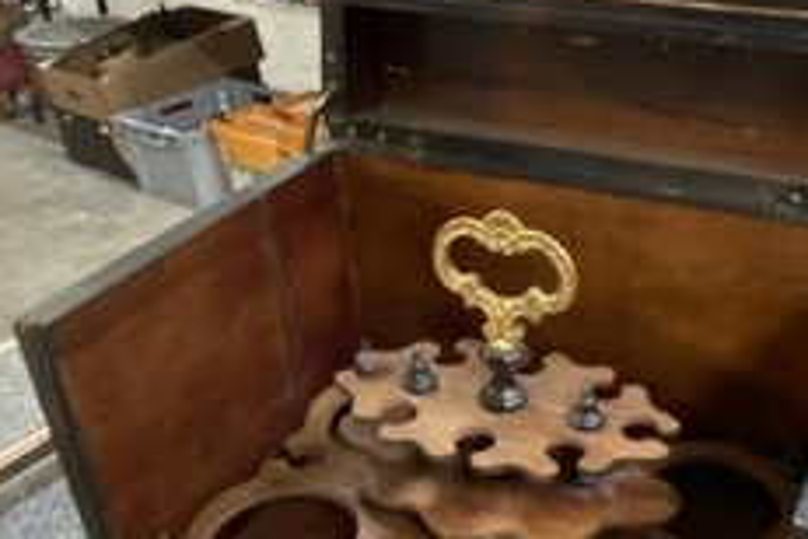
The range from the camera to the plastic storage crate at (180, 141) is 232.0 cm.
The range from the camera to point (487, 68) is 122.1 cm.
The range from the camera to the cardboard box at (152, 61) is 240.4 cm.
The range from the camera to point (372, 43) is 122.9 cm.
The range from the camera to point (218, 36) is 252.3 cm.
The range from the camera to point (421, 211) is 120.8 cm.
